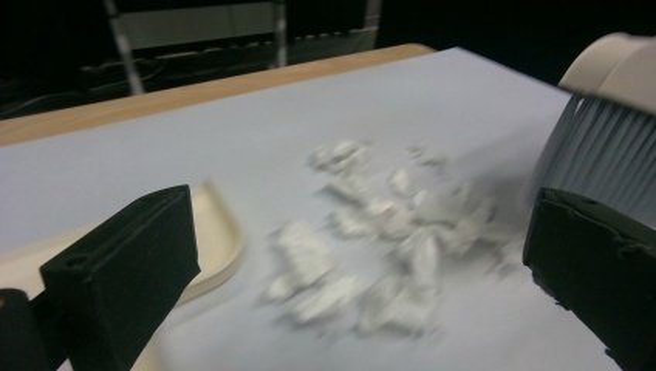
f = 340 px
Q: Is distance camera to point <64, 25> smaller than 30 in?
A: no
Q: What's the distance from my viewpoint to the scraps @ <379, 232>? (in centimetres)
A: 27.1
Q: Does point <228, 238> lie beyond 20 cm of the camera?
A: yes
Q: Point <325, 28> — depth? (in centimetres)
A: 235.1
